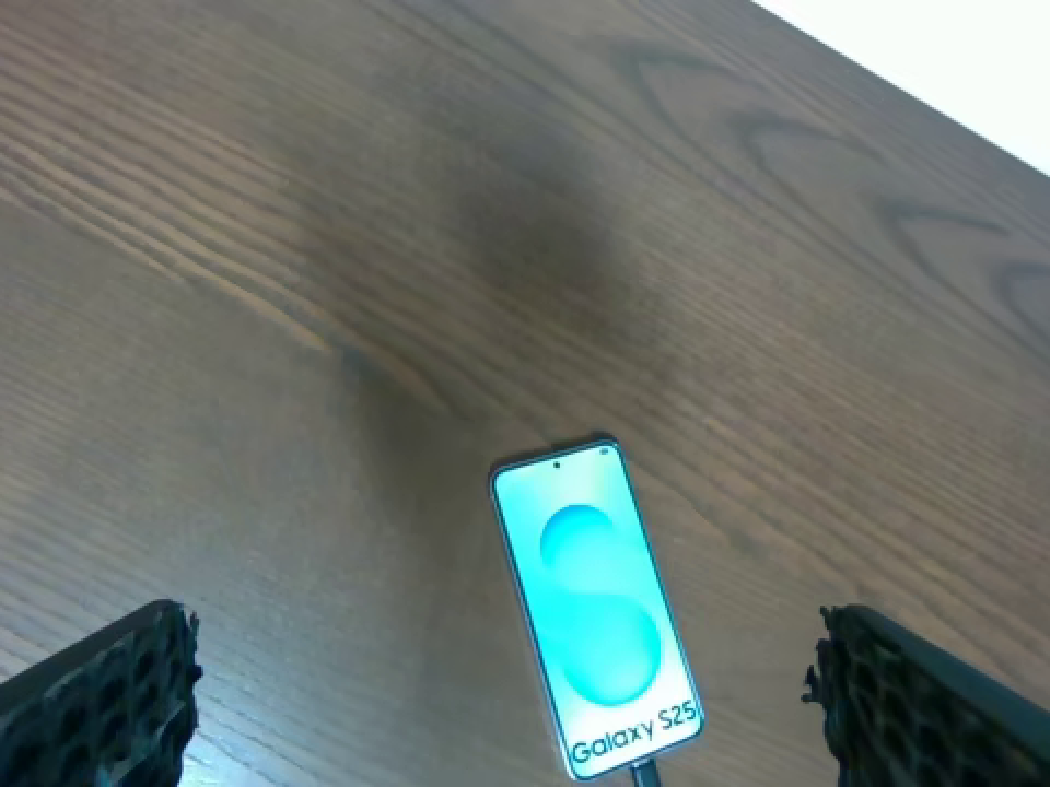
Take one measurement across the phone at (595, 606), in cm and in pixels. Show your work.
Physical span ≈ 6.9 cm
Opposite edges: (527, 626), (662, 588)
Span in pixels = √((662 − 527)² + (626 − 588)²) = 140 px
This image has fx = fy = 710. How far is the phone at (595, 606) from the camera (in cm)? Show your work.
Depth = focal length × physical span / span in pixels = 710 × 6.9 / 140 = 35.0 cm
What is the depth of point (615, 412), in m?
0.37
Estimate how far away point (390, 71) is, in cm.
39.3
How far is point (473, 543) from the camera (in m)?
0.34
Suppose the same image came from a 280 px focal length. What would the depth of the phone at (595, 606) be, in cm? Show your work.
Depth = focal length × physical span / span in pixels = 280 × 6.9 / 140 = 13.8 cm
